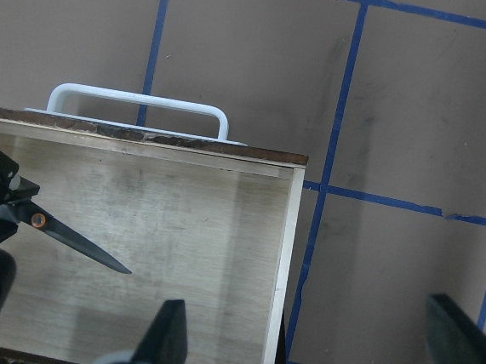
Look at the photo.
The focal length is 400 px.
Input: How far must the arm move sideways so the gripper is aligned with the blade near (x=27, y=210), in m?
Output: Left: 0.198 meters.
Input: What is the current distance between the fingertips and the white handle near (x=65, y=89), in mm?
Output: Roughly 308 millimeters.
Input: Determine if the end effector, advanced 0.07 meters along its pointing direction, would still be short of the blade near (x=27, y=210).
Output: Yes.
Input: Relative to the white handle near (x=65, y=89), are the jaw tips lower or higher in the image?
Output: Lower.
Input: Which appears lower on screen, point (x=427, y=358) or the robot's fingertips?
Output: Point (x=427, y=358).
